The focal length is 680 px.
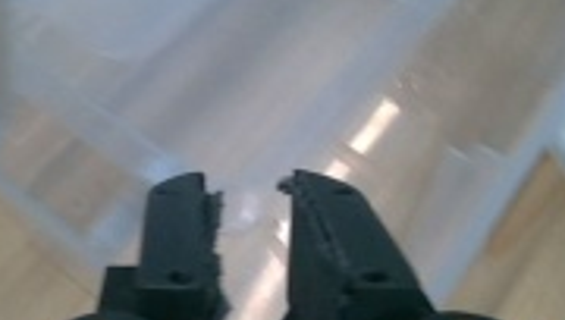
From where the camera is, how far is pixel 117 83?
13.50 inches

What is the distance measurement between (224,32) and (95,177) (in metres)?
0.104

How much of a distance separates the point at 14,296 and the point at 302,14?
0.206 metres

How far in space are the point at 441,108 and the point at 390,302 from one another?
27.4cm

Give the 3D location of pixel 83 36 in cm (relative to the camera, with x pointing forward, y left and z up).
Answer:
(35.1, 10.5, 6.5)

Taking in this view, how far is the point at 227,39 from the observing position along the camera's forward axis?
35.9 centimetres

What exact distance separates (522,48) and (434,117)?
62 mm

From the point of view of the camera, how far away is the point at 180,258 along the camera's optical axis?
0.271 feet

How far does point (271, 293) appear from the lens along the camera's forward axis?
0.291 m

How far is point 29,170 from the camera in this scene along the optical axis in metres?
0.319

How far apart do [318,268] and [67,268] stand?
230mm

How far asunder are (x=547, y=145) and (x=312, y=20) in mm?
167

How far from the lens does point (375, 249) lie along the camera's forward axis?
0.088 metres

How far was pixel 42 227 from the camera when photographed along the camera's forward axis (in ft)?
0.998

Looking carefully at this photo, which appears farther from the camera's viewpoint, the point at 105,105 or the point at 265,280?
the point at 105,105

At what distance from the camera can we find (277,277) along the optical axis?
295 mm

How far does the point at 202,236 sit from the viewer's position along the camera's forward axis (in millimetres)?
90

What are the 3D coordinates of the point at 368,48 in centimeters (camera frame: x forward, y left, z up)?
(36.0, -4.2, 5.6)

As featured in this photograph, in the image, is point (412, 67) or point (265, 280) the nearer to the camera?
point (265, 280)

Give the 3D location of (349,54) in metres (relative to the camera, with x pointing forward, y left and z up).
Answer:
(0.357, -0.033, 0.053)
